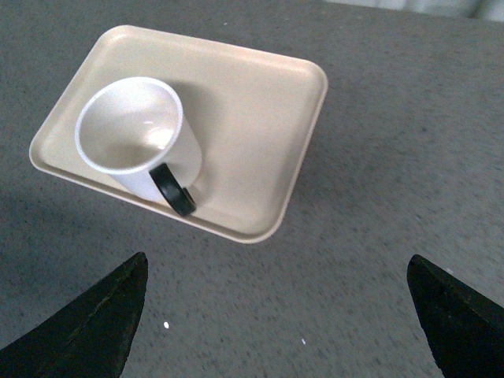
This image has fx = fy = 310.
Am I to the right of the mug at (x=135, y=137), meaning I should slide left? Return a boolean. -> True
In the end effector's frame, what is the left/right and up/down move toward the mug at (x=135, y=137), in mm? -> 137 mm to the left; 50 mm down.
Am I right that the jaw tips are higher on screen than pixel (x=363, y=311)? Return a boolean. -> True.
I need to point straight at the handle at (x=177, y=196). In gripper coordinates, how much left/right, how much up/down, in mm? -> 70 mm to the left; 62 mm down.
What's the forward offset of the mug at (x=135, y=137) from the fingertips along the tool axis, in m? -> About 0.251 m.
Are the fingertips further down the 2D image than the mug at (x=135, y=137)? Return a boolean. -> True.
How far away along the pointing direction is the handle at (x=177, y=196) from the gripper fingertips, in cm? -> About 14.7 cm.
